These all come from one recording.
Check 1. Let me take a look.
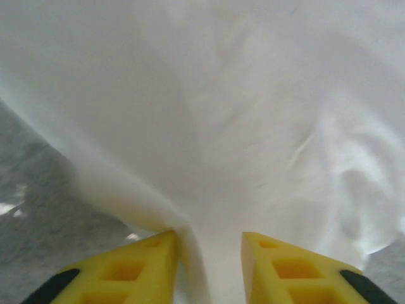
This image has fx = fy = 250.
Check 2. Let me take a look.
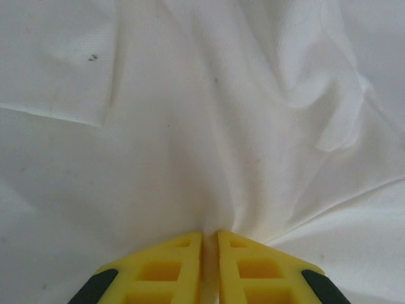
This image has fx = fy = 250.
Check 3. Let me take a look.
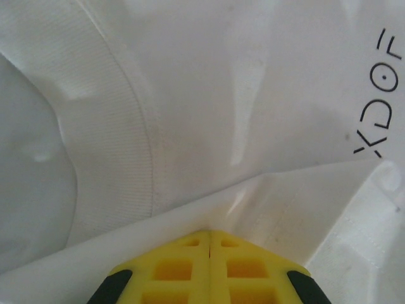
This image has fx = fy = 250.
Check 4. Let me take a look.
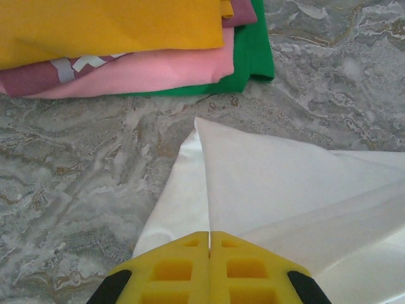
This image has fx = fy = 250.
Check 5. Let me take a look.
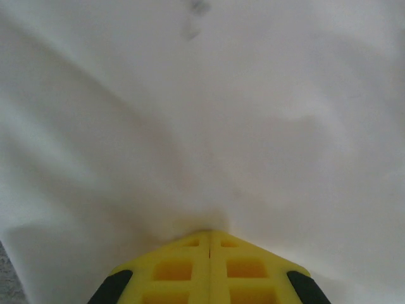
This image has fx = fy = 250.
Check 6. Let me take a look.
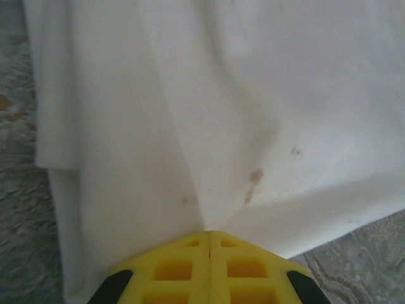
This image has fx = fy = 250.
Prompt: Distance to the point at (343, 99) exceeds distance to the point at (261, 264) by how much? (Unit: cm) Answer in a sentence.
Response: The distance from the camera to the point at (343, 99) exceeds that to the point at (261, 264) by 7.2 centimetres.

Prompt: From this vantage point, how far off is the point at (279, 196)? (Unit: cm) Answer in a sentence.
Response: The depth of the point at (279, 196) is 11.1 centimetres.

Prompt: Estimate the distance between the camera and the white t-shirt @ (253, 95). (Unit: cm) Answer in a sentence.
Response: The estimated depth of the white t-shirt @ (253, 95) from the camera is 11.1 centimetres.

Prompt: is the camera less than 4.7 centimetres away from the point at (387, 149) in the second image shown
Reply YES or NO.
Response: NO.

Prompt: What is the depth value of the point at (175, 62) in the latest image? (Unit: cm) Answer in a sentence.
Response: The depth of the point at (175, 62) in the latest image is 9.6 centimetres.

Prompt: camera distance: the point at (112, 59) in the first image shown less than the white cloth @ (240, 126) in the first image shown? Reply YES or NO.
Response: YES.

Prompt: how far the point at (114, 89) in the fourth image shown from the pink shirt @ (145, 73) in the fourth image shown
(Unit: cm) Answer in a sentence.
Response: Measured point to point, the point at (114, 89) in the fourth image shown and the pink shirt @ (145, 73) in the fourth image shown are 3.7 centimetres apart.

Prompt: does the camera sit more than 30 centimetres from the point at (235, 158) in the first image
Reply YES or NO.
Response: NO.

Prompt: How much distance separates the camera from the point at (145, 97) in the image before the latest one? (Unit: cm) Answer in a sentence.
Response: The point at (145, 97) in the image before the latest one has a depth from the camera of 10.0 centimetres.

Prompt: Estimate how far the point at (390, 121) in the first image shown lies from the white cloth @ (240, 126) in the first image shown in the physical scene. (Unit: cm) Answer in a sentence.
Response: In the real scene, the white cloth @ (240, 126) in the first image shown and the point at (390, 121) in the first image shown are separated by 10.0 centimetres, point to point.

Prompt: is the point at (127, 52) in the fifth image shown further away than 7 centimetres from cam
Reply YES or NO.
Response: YES.

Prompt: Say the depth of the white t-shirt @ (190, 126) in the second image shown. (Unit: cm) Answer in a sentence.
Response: The white t-shirt @ (190, 126) in the second image shown is at a depth of 9.4 centimetres.

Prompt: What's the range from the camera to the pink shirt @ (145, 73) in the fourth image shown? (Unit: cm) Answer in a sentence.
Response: Measured from the camera, the pink shirt @ (145, 73) in the fourth image shown is 20.1 centimetres away.

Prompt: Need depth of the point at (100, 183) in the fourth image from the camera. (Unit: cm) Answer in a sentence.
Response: As far as I can tell, the point at (100, 183) in the fourth image is 22.3 centimetres from the camera.

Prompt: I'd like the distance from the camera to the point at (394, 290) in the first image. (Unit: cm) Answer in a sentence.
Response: The camera is separated from the point at (394, 290) in the first image by 18.9 centimetres.

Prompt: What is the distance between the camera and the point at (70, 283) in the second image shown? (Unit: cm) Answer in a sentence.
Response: The distance from the camera to the point at (70, 283) in the second image shown is 8.7 centimetres.

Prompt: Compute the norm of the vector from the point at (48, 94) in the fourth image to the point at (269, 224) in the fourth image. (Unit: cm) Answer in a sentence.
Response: Going straight from the point at (48, 94) in the fourth image to the point at (269, 224) in the fourth image covers 22.0 centimetres.

